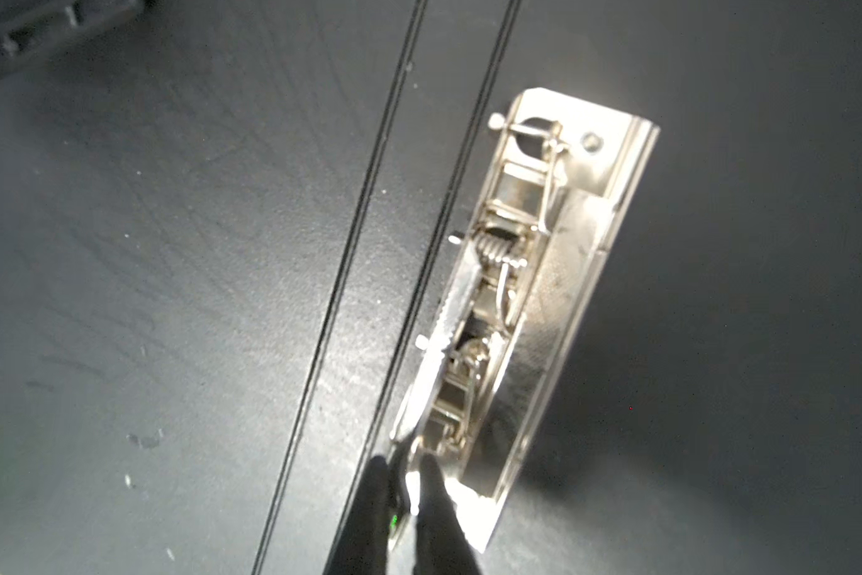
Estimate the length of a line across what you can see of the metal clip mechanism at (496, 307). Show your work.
True span ≈ 3.0 cm
Edges: (447, 287), (572, 339)
Span in pixels = √((572 − 447)² + (339 − 287)²) = 135 px
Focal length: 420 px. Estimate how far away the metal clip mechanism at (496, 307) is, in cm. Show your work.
Depth = focal length × true span / span in pixels = 420 × 3.0 / 135 = 9.3 cm
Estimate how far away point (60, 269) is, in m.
0.138
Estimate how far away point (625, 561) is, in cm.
10.0
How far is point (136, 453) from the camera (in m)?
0.137
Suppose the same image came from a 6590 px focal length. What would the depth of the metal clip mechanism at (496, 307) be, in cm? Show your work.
Depth = focal length × true span / span in pixels = 6590 × 3.0 / 135 = 146.4 cm
